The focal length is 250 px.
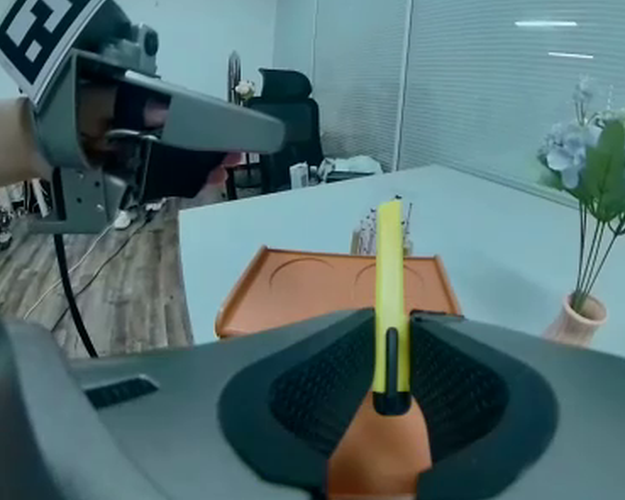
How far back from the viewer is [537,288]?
13.06 inches

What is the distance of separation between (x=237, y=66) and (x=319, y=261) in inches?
109.97

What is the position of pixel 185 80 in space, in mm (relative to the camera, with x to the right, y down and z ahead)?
(-1589, -1806, 2536)

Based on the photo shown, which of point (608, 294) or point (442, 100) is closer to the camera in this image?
point (608, 294)

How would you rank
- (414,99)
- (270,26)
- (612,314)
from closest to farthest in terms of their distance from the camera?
(612,314)
(414,99)
(270,26)

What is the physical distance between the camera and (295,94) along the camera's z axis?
4.179ft

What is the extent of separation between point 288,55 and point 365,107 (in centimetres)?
148.9

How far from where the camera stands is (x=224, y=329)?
0.260 meters

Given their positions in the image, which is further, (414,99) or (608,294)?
(414,99)

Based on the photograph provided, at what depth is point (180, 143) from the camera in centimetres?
13.1

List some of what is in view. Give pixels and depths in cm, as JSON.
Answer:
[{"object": "flat tray", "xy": [307, 285], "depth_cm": 31.2}]

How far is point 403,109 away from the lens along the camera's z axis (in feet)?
3.604

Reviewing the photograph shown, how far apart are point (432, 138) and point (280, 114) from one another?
805 mm

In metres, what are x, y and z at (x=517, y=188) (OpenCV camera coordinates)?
(0.741, -0.192, 0.717)

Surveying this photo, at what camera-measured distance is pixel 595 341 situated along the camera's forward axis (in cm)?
22.4

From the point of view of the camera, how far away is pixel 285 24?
6.932 ft

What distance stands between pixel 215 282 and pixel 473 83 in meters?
1.071

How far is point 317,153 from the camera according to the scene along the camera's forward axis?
4.852 ft
